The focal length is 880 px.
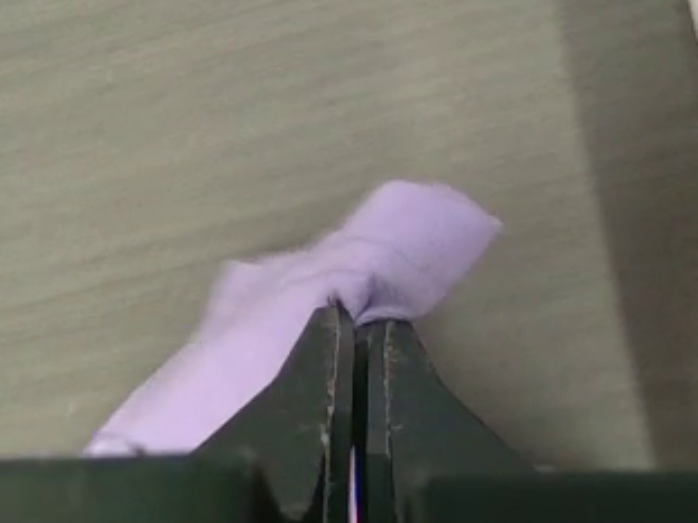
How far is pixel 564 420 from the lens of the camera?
27.8cm

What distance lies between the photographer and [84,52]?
35.2cm

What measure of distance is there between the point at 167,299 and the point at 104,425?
0.049 metres

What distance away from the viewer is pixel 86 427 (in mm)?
320

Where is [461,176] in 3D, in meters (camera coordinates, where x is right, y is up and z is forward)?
(0.039, 0.030, 0.303)

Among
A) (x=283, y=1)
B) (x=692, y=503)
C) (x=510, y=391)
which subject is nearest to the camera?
(x=692, y=503)

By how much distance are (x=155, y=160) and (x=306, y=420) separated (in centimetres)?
25.3

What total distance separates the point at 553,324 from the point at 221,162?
5.27 inches

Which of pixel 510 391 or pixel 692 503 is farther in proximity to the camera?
pixel 510 391

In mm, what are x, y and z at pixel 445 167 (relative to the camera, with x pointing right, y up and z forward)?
(34, 33, 304)

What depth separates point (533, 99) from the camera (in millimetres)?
301

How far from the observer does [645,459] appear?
0.270 m

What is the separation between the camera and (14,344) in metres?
0.334

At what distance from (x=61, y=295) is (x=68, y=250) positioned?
17mm

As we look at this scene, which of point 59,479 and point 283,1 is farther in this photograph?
point 283,1

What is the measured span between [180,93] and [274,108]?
0.039 metres

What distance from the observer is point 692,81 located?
0.945ft

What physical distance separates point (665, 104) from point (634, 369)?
89 mm

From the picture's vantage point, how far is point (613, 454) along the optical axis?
27.3cm

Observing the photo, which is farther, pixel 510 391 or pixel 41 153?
pixel 41 153

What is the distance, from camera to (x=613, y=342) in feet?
0.915

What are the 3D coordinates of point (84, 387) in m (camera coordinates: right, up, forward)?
(-0.096, -0.045, 0.323)

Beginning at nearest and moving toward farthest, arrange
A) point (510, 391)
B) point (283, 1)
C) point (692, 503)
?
point (692, 503) < point (510, 391) < point (283, 1)
